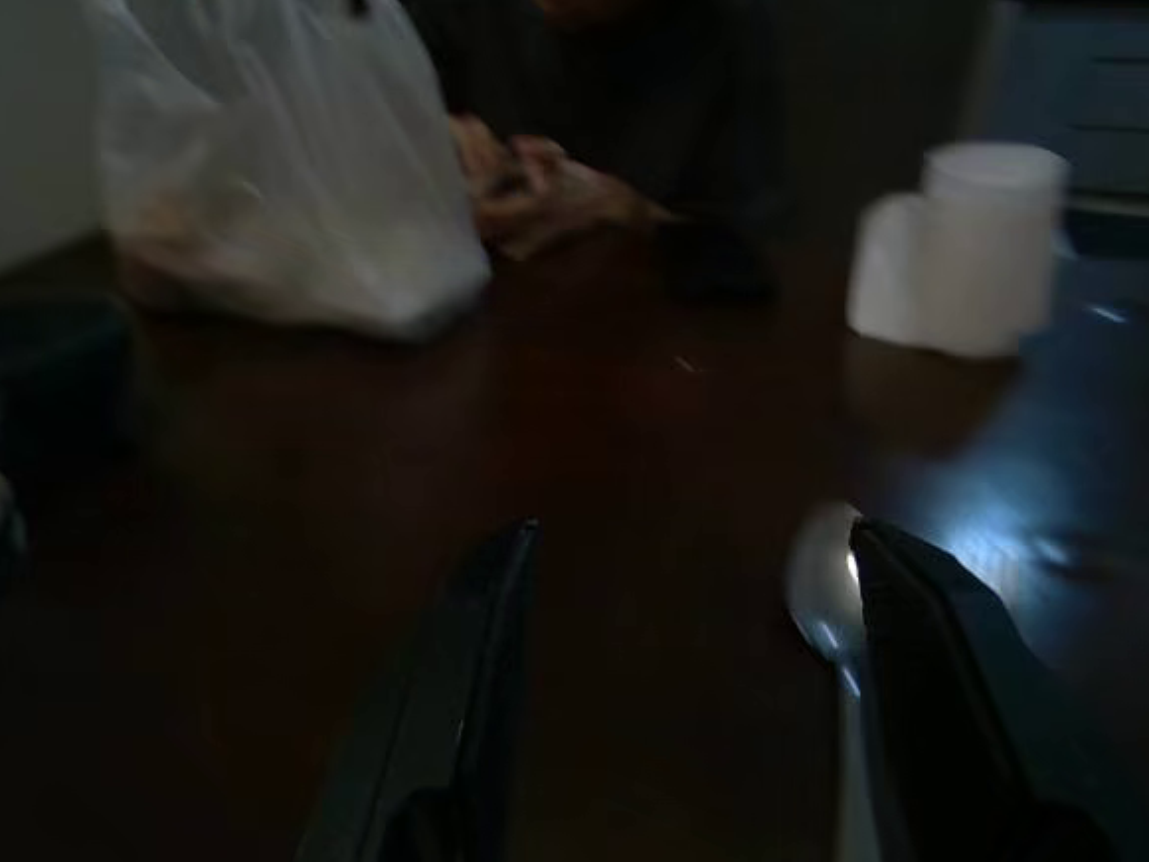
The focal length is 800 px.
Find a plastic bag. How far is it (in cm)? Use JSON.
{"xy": [269, 155], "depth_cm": 45.1}
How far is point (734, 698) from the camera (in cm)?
26.3
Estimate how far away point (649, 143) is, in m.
0.835
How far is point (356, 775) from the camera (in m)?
0.067
